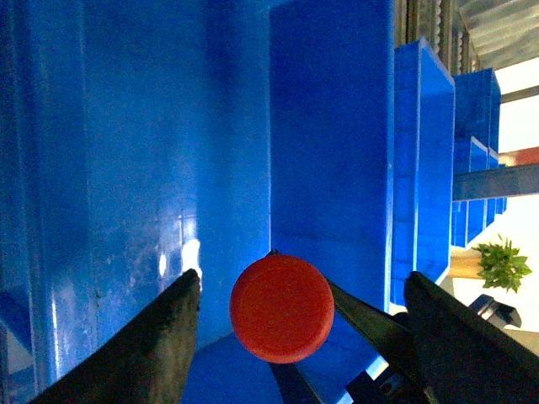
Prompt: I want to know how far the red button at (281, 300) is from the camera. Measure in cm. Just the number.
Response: 12.2

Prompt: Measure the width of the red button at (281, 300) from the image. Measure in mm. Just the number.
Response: 38

